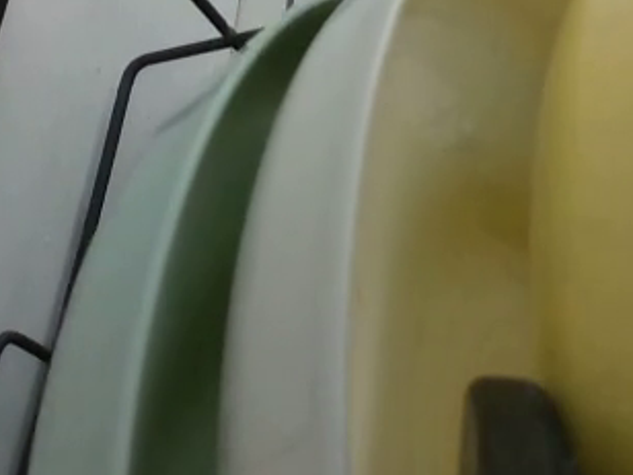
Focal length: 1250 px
> Identify whichever of the point at column 31, row 253 and the point at column 514, row 430 lies farther from the camera.
the point at column 31, row 253
> What's the distance from my viewpoint to the point at column 27, row 7? A rough figure will do.
approximately 38 centimeters
> Give me the depth of the point at column 529, row 418. A rough figure will do.
approximately 11 centimeters
> Let me know the depth of the point at column 181, row 27. A rough figure will do.
approximately 47 centimeters
> How far is the point at column 514, row 430 located from the point at column 181, row 27? A rough figure will do.
approximately 38 centimeters
> Can you tell if the point at column 103, row 91 is closer to the camera than the point at column 492, row 451? Write 1 for yes and 0 for no.
0
